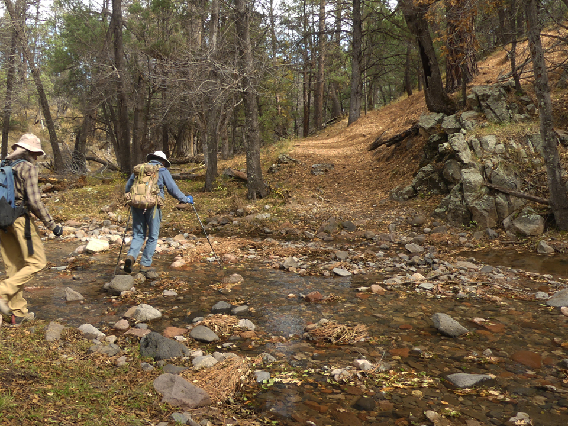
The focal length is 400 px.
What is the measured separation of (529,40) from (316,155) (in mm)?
10272

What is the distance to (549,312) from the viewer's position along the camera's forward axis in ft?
17.4

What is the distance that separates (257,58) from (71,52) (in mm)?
13699

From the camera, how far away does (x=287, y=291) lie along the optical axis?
241 inches

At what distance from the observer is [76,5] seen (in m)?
19.6

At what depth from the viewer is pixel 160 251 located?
28.2 feet

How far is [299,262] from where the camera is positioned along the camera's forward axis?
769 centimetres

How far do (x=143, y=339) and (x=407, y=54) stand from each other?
61.9 ft

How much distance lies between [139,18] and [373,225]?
16279 mm

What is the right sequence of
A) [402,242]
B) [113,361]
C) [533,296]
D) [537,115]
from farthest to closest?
[537,115] → [402,242] → [533,296] → [113,361]

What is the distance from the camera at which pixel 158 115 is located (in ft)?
62.1

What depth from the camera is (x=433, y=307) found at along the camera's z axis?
216 inches

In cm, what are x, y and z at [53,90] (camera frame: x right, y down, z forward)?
(-1520, -806, 2548)

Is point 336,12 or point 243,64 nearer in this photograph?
point 243,64

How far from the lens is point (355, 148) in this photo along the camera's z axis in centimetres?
1900

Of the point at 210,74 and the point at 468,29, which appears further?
the point at 210,74

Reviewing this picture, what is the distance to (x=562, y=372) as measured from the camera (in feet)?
12.3

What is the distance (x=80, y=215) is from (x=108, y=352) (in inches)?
382

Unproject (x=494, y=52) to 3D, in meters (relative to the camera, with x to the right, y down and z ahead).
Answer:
(9.49, -7.26, 18.87)

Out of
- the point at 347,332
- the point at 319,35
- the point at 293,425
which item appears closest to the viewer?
the point at 293,425

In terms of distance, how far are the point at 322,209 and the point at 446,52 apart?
5421 mm

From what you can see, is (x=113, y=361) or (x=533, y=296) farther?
(x=533, y=296)

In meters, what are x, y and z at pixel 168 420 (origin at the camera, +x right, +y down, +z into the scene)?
(-0.81, 1.44, 2.74)
